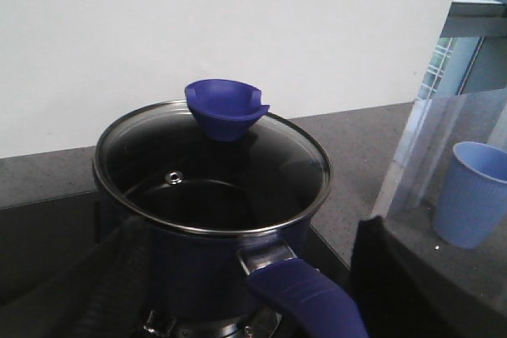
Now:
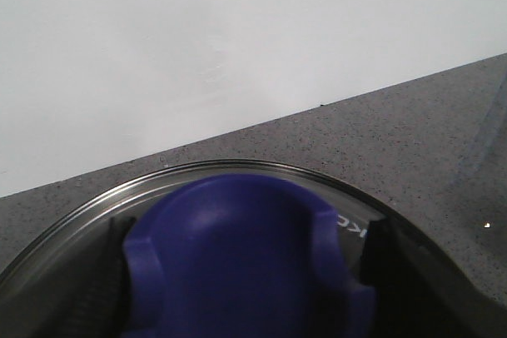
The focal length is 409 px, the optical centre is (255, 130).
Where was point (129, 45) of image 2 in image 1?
[147, 57]
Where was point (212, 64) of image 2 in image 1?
[198, 78]
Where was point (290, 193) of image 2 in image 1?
[245, 85]
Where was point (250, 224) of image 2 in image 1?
[228, 96]
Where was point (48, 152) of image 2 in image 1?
[81, 124]
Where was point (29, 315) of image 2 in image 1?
on the gripper
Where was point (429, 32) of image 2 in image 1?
[348, 77]
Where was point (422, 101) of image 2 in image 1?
[342, 125]
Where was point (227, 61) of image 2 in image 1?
[208, 77]
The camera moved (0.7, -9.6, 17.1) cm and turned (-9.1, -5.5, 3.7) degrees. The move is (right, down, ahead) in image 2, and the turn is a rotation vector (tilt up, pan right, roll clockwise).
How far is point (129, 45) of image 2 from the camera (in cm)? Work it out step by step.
Match in image 1: (147, 57)
Lens distortion: small
Without the rotation = (147, 57) rotated by (9.1, 5.5, -3.7) degrees = (178, -4)
Shift in x = 178 - 129 = 49 px
Pixels from centre = 178 - 255 = -77 px
Depth = (focal length * move right - pixels from centre * move ahead) / shift = (409 * 0.7 - (-77) * 17.1) / 49 = (286.3 - (-1316.7)) / 49 = 1603 / 49 = 32.7 cm
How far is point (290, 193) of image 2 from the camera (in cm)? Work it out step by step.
Match in image 1: (245, 85)
Lens distortion: small
Without the rotation = (245, 85) rotated by (9.1, 5.5, -3.7) degrees = (280, 17)
Shift in y = 17 - 193 = -176 px
Pixels from centre = 17 - 130 = -113 px
Depth = (focal length * move down - pixels from centre * move ahead) / shift = (409 * (-9.6) - (-113) * 17.1) / (-176) = (-3926.4 - (-1932.3)) / (-176) = -1994.1 / (-176) = 11.3 cm
